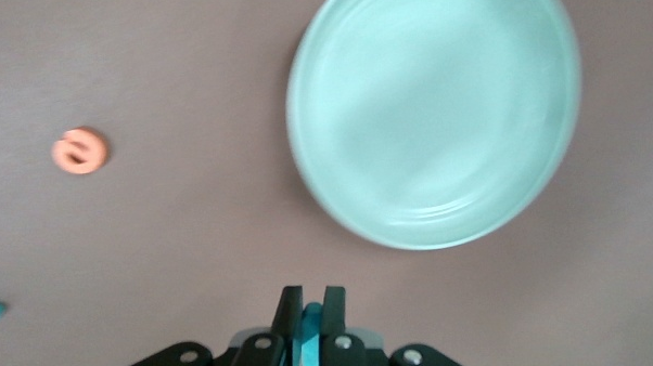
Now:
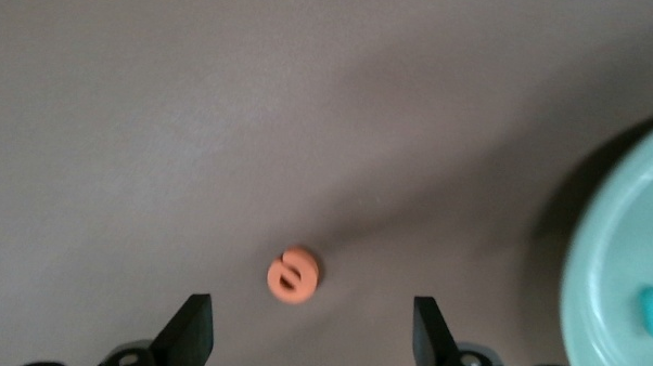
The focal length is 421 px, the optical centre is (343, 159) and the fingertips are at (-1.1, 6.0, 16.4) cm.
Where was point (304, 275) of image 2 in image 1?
[91, 153]
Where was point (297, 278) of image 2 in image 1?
[84, 154]
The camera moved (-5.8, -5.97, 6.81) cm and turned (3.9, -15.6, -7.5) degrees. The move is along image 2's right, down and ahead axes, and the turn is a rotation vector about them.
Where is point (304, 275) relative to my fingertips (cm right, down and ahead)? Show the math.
Same point in image 1: (91, 153)
Lens distortion: small
With the camera's turn undone = (91, 153) rotated by (-3.9, 15.6, 7.5) degrees = (228, 159)
Parallax in y = 159 - 275 = -116 px
Pixels from centre = 159 - 159 = 0 px
Depth = (focal length * move down - pixels from centre * move ahead) / parallax = (421 * (-5.97) - 0 * 6.81) / (-116) = (-2513.37 - 0) / (-116) = -2513.37 / (-116) = 21.7 cm
Right of the camera = (x - centre x) * depth / focal length = (304 - 343) * 21.7 / 421 = -2.0 cm
Down from the camera = (y - centre y) * depth / focal length = (275 - 159) * 21.7 / 421 = 6.0 cm
Offset = (right, down, depth) - fingertips = (-2.0, 6.0, 21.7) - (-1.1, 6.0, 16.4) = (-0.9, 0.0, 5.3) cm
Would closing now pinch that exact spot? no
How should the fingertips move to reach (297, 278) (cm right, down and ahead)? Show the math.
Same point in image 1: (84, 154)
Lens distortion: small
With the camera's turn undone = (84, 154) rotated by (-3.9, 15.6, 7.5) degrees = (223, 159)
Parallax in y = 159 - 278 = -119 px
Pixels from centre = 159 - 159 = 0 px
Depth = (focal length * move down - pixels from centre * move ahead) / parallax = (421 * (-5.97) - 0 * 6.81) / (-119) = (-2513.37 - 0) / (-119) = -2513.37 / (-119) = 21.1 cm
Right of the camera = (x - centre x) * depth / focal length = (297 - 343) * 21.1 / 421 = -2.3 cm
Down from the camera = (y - centre y) * depth / focal length = (278 - 159) * 21.1 / 421 = 6.0 cm
Offset = (right, down, depth) - fingertips = (-2.3, 6.0, 21.1) - (-1.1, 6.0, 16.4) = (-1.2, 0.0, 4.7) cm
Would closing now pinch that exact spot? no
